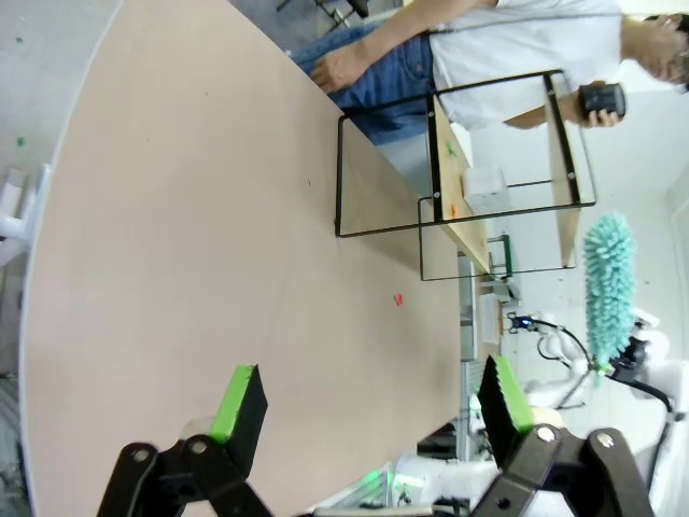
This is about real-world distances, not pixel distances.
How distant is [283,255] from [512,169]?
8.852 ft

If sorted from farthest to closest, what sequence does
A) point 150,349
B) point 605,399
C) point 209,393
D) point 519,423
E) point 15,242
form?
1. point 605,399
2. point 15,242
3. point 209,393
4. point 150,349
5. point 519,423

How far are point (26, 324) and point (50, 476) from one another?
0.106m

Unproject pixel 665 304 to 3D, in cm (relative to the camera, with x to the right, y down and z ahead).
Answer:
(281.0, 34.9, 257.2)

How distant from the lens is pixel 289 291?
1.498 feet

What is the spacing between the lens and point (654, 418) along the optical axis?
2.441m

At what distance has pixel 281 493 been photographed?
396 mm

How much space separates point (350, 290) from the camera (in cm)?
59.1

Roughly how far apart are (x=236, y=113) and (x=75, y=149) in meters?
0.200

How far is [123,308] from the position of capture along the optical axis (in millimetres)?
264

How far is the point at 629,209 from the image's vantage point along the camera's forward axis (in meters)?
2.843

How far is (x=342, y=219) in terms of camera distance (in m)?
0.589

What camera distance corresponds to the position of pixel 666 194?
2.639m

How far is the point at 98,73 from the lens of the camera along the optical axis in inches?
9.66

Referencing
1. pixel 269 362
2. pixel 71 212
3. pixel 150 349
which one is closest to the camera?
pixel 71 212

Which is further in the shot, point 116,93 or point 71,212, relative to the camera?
point 116,93

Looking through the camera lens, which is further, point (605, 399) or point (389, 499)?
point (605, 399)

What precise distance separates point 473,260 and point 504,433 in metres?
0.640

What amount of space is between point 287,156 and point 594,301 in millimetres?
518

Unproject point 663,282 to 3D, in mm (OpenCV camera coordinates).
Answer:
(2804, 161, 2608)

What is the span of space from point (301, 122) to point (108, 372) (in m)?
0.403

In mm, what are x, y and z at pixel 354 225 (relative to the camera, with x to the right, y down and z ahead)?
(16, -62, 627)

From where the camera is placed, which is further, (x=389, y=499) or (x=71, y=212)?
(x=389, y=499)
